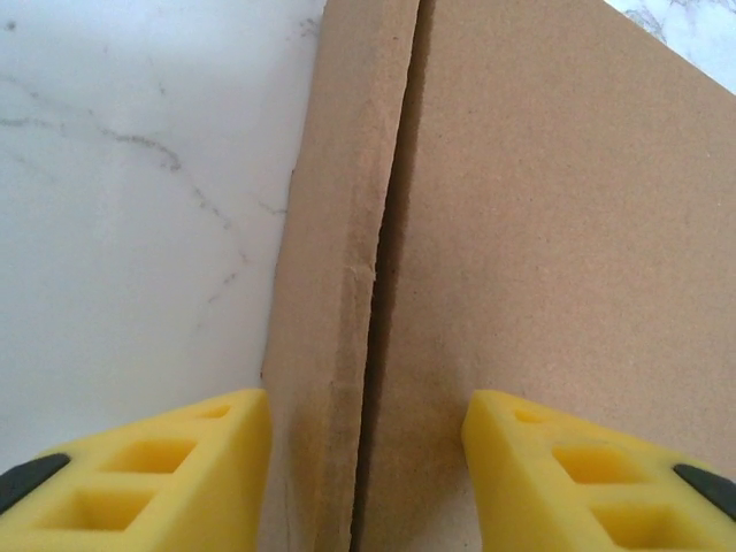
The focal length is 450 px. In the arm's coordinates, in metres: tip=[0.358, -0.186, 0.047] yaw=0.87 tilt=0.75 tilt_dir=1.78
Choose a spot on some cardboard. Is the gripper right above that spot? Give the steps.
Cardboard: pixel (320, 311)
Going straight down, the gripper lands at: (371, 414)
Gap right in the image ≈ -0.012 m
Gap up in the image ≈ 0.022 m
Image right, in the arm's axes = (cos(yaw), sin(yaw)) = (cos(0.87), sin(0.87)) = (0.645, 0.764)
Image up, in the arm's axes = (-sin(yaw), cos(yaw)) = (-0.764, 0.645)
Move = gap right × image right + gap up × image up = -0.012 × (0.645, 0.764) + 0.022 × (-0.764, 0.645) = (-0.025, 0.005) m
New position = tip + move = (0.358, -0.186) + (-0.025, 0.005) = (0.333, -0.181) m
Length of the move = √((-0.025)² + 0.005²) = 0.025 m
Lined up (within 0.02 m)? 0.025 ≥ 0.02, so no
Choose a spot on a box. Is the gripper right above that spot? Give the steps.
Box: pixel (543, 230)
Going straight down, the gripper lands at: (371, 414)
Gap right in the image ≈ 0.048 m
Gap up in the image ≈ 0.043 m
Image right, in the arm's axes = (cos(yaw), sin(yaw)) = (cos(0.87), sin(0.87)) = (0.645, 0.764)
Image up, in the arm's axes = (-sin(yaw), cos(yaw)) = (-0.764, 0.645)
Move = gap right × image right + gap up × image up = 0.048 × (0.645, 0.764) + 0.043 × (-0.764, 0.645) = (-0.002, 0.064) m
New position = tip + move = (0.358, -0.186) + (-0.002, 0.064) = (0.356, -0.122) m
Length of the move = √((-0.002)² + 0.064²) = 0.064 m
Lined up (within 0.02 m)? 0.064 ≥ 0.02, so no
